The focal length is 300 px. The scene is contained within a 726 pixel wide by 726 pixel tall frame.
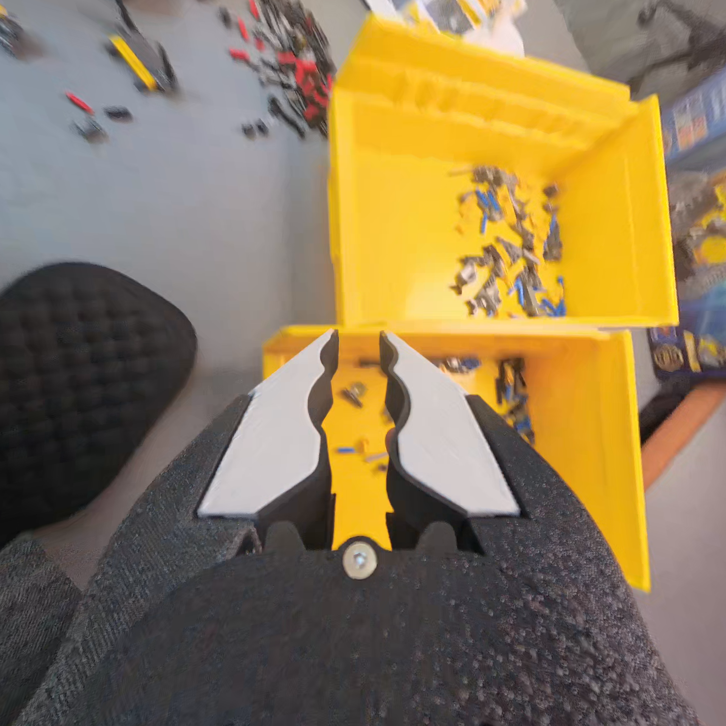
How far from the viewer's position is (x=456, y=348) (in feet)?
0.888

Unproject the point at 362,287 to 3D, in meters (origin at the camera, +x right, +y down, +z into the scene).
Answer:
(-0.001, -0.072, 0.293)

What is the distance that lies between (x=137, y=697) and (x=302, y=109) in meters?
0.377

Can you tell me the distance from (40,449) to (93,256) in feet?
0.474

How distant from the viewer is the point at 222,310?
0.856ft

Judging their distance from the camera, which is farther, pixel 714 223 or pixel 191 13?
pixel 714 223

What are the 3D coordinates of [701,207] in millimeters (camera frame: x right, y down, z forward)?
(370, -171, 334)

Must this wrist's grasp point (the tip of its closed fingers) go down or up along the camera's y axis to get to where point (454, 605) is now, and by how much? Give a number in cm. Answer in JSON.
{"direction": "down", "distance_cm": 5.1}

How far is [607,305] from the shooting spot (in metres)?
0.316

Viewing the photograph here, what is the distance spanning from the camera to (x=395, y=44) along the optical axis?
0.218 metres

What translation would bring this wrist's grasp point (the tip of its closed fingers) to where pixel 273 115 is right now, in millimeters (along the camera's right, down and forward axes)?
(-83, -214, 129)

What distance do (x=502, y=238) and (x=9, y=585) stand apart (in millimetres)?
1277

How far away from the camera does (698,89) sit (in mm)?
324

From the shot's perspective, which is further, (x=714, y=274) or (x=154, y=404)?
(x=714, y=274)

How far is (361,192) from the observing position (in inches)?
11.75

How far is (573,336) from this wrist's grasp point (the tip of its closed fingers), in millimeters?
187

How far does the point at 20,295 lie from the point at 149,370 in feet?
0.304

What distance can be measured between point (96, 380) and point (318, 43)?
0.363 m

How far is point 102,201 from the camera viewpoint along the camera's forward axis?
240 mm

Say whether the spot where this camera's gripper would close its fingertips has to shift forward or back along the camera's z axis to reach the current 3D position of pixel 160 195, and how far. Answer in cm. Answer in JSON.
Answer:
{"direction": "forward", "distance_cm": 9.9}

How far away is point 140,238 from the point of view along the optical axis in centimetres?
24.6

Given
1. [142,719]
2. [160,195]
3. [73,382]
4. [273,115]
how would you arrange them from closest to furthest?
[142,719] < [73,382] < [160,195] < [273,115]

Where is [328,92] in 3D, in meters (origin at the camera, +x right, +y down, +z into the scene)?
(-0.033, -0.262, 0.295)

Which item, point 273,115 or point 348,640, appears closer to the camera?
point 348,640

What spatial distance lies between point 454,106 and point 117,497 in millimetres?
426

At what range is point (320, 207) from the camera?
29.0 centimetres

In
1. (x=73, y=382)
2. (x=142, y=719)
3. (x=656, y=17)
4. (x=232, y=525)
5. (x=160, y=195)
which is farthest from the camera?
(x=656, y=17)
